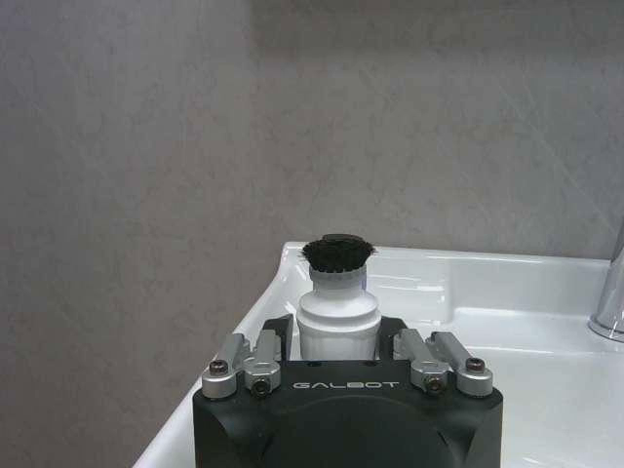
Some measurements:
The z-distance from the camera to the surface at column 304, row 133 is 19 inches.
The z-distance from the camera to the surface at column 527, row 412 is 14 inches.
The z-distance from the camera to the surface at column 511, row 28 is 17 inches.
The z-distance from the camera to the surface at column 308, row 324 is 7 inches.
